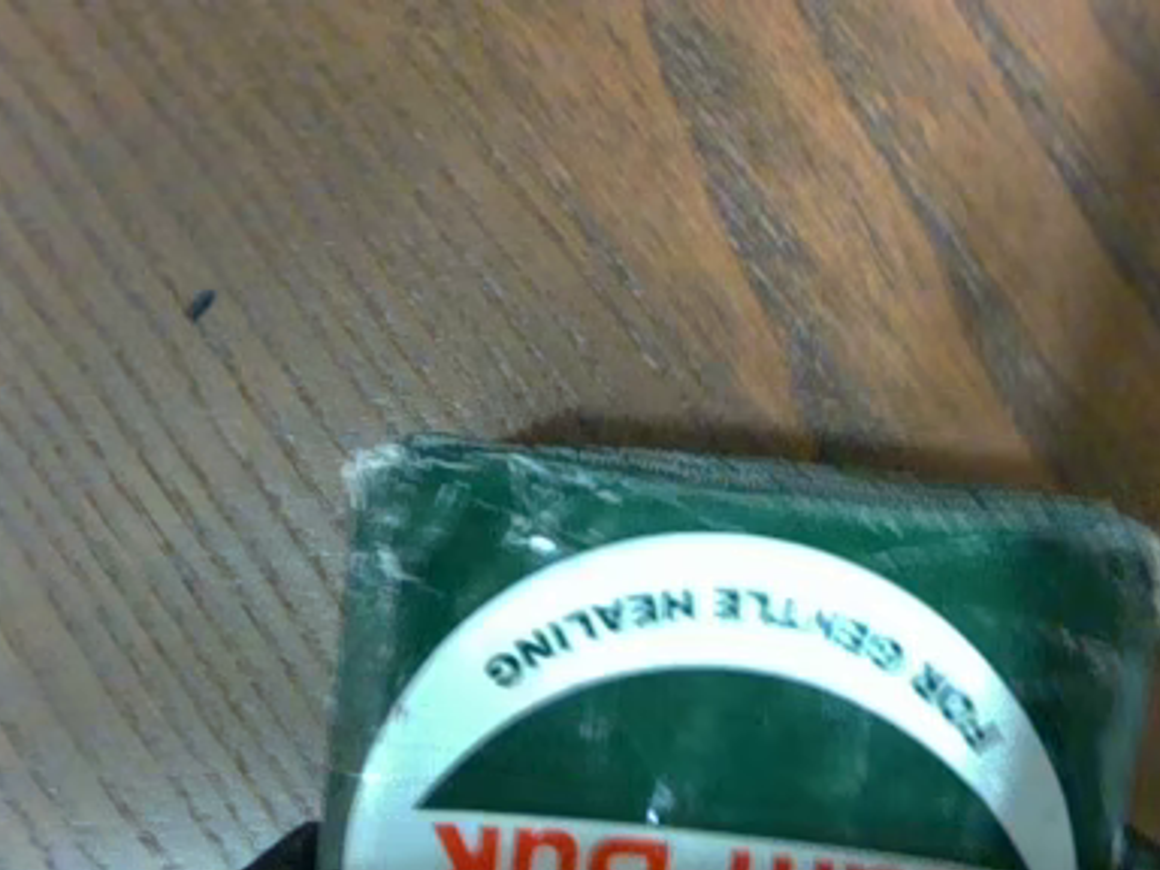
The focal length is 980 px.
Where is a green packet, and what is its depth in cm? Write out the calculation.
Pixel: (741, 708)
Endpoints: (331, 756), (1124, 808)
Span in the image = sqrt((1124 - 331)**2 + (808 - 756)**2) = 795 px
Actual span ~ 6.1 cm
Distance = focal length * actual span / span in the image = 980 * 6.1 / 795 = 7.5 cm
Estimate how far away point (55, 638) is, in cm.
9.8
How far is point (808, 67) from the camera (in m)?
0.097
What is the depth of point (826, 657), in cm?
7.3
